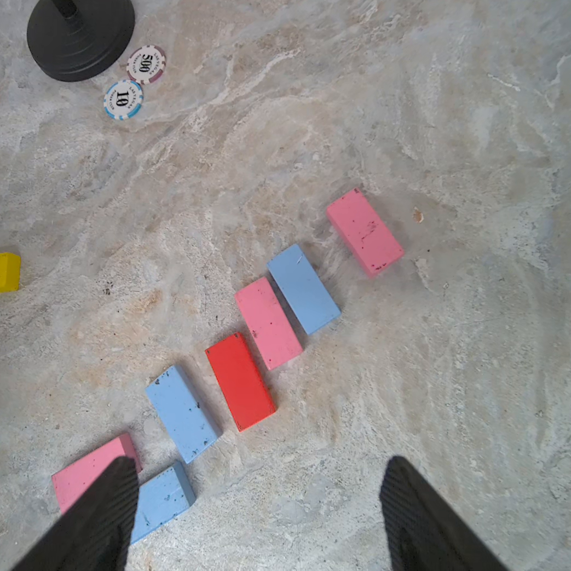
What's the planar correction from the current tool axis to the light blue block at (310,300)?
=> 4 cm right, then 6 cm down.
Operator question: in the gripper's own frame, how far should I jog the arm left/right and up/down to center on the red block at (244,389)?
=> 1 cm left, then 11 cm down.
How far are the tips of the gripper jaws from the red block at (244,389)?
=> About 18 cm.
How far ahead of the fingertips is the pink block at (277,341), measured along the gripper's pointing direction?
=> About 15 cm.
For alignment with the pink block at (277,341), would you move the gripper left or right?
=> Right.
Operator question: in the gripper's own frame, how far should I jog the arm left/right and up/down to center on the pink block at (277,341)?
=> 1 cm right, then 8 cm down.
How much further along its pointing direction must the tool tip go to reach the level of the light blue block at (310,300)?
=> About 17 cm.
